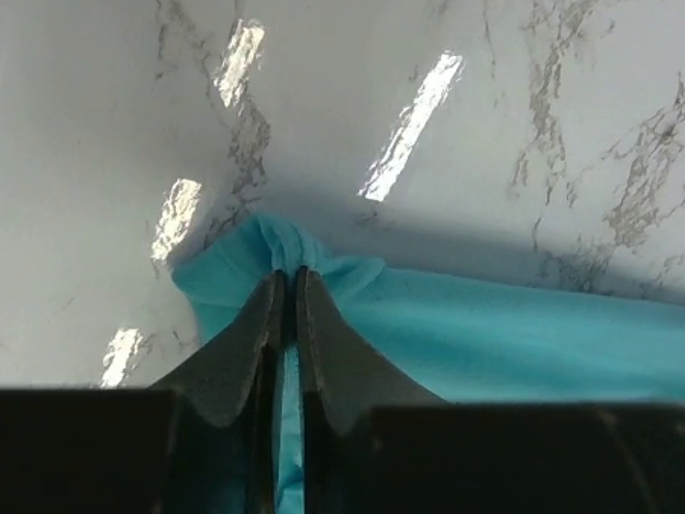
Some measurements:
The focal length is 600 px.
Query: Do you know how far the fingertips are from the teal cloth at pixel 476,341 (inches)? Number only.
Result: 4.7
